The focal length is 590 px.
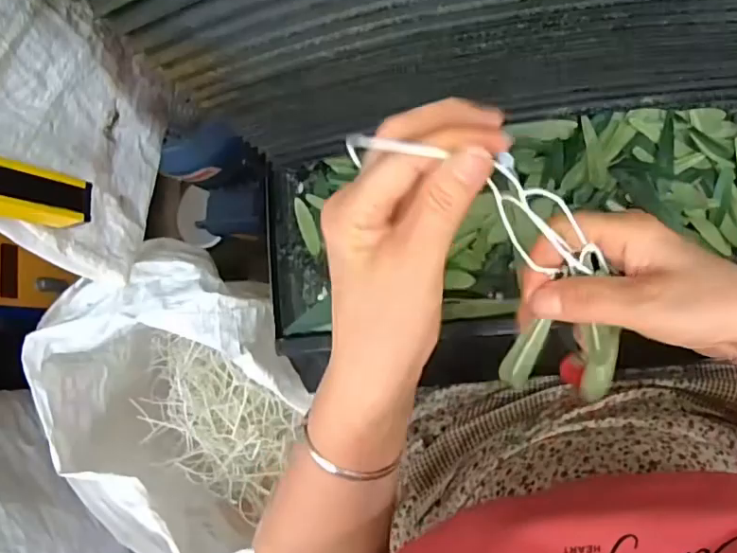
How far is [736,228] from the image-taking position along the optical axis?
373mm

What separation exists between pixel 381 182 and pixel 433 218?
0.087 feet

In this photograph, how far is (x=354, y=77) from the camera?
0.377 metres

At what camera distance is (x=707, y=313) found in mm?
229

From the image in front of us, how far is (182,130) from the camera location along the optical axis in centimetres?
62.6

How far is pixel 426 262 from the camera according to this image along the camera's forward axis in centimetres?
23.5

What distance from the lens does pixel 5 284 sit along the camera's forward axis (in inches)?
39.97

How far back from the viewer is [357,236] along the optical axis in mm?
242

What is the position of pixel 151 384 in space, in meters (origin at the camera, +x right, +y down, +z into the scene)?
(-0.303, 0.142, 0.758)

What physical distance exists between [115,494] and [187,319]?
0.734 feet

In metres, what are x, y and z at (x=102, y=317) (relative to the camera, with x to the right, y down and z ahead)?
(-0.263, 0.036, 0.529)

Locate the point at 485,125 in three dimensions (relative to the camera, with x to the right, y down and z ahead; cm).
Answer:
(4.5, -6.0, 22.4)

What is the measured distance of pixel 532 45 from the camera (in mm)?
335

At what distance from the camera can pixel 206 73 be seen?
0.362 metres

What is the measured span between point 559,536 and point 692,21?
11.98 inches
